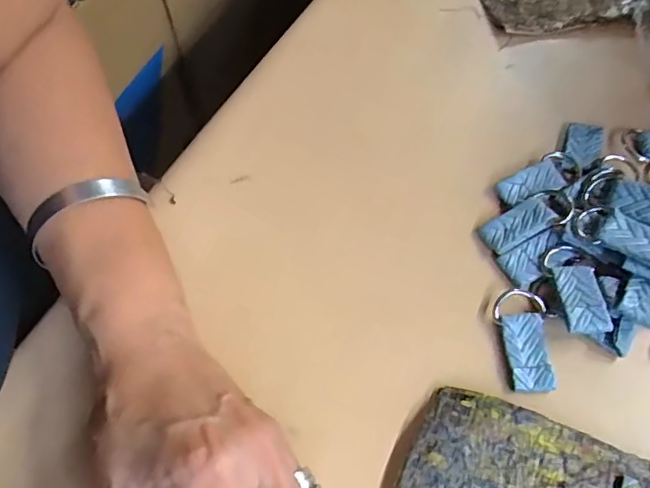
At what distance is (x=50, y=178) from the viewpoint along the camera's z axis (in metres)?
0.242

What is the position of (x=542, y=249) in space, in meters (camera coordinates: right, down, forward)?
(0.113, 0.003, 0.281)

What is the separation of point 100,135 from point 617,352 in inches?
10.47

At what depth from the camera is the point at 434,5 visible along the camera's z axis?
0.412 m

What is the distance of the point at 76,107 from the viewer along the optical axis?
254 millimetres

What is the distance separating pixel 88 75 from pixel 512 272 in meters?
0.235

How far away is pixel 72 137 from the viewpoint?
9.73 inches

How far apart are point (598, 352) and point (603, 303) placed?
0.024m

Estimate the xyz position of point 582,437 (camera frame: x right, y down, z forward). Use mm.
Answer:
(109, 82, 228)

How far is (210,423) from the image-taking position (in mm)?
190

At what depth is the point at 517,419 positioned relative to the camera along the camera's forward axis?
0.232 m

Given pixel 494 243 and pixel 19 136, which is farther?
pixel 494 243

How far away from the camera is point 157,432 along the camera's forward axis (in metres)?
0.191

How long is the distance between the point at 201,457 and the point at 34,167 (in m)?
0.152

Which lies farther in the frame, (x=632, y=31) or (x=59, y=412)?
(x=632, y=31)

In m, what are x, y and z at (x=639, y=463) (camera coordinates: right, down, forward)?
(0.131, 0.091, 0.225)

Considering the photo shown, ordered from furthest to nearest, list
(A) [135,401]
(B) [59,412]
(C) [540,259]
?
1. (C) [540,259]
2. (B) [59,412]
3. (A) [135,401]

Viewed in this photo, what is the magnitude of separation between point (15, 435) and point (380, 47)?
37.4cm

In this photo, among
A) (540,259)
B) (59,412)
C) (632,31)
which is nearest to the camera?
(59,412)

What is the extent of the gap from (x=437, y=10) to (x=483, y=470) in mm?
329

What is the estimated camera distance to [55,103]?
0.811 feet

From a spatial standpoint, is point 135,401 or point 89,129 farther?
point 89,129

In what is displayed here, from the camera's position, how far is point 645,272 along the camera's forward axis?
255mm
